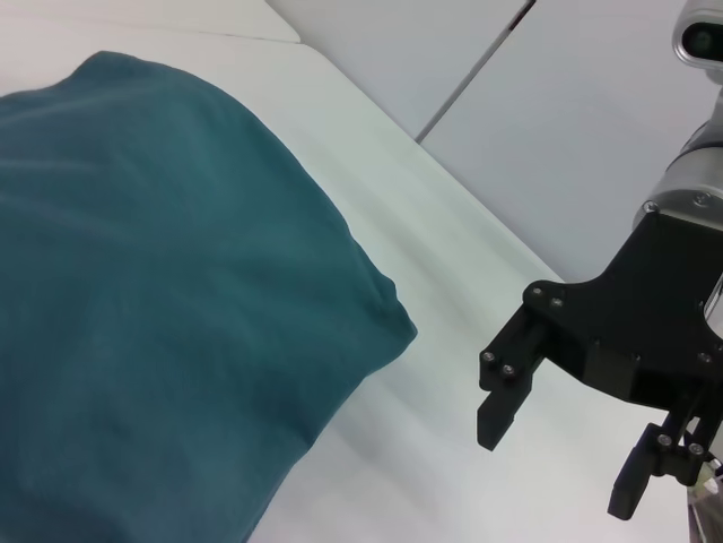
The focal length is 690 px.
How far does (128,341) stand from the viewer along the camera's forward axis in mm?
232

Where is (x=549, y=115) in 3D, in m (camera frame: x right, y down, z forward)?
(0.211, -0.173, 0.747)

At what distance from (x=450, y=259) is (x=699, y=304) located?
0.343 m

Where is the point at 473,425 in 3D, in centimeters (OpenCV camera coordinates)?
(7.6, 9.5, 43.6)

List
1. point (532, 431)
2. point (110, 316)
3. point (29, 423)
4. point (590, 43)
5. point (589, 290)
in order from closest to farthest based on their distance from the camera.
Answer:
1. point (29, 423)
2. point (110, 316)
3. point (589, 290)
4. point (532, 431)
5. point (590, 43)

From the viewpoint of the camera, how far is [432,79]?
78.4 cm

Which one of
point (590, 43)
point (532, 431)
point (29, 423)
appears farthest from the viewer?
point (590, 43)

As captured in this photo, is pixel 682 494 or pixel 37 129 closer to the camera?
pixel 37 129

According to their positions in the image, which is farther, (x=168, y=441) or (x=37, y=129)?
(x=37, y=129)

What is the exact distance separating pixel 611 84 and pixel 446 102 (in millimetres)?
175

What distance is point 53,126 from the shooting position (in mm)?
300

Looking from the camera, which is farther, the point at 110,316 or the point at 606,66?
the point at 606,66

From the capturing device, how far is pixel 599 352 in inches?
10.22

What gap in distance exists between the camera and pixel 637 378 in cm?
25.9

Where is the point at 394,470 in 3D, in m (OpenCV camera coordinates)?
(0.021, 0.100, 0.355)

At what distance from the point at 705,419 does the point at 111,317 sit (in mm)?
212

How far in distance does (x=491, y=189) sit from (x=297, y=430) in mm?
562

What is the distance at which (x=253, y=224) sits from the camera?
32.6 cm

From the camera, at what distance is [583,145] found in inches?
29.23

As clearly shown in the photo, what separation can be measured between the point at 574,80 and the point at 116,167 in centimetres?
57.4

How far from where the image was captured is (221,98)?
37.0 centimetres

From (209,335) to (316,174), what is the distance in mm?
318

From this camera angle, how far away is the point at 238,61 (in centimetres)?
63.1
